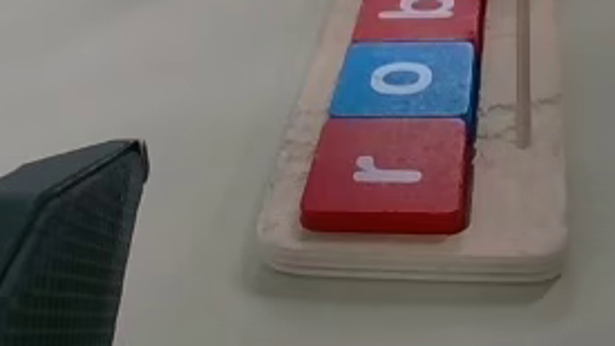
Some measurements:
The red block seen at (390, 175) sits 6.9 in from the camera.
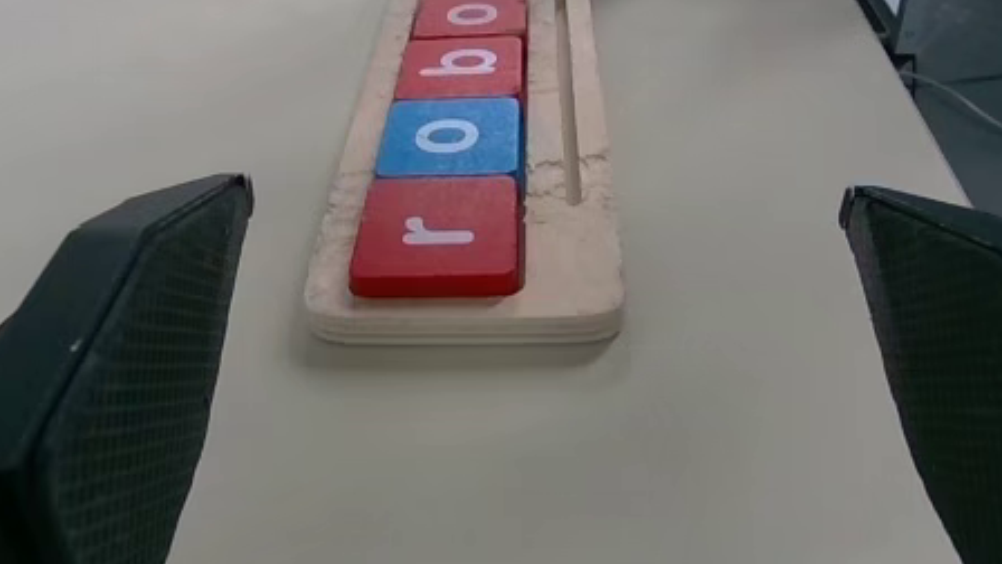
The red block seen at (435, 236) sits 6.7 in from the camera.
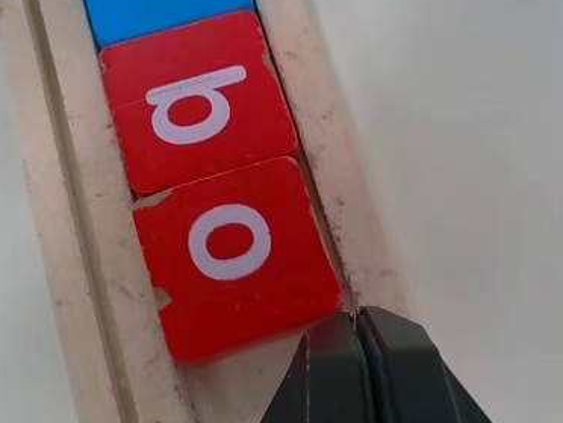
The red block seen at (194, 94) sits 4.3 in from the camera.
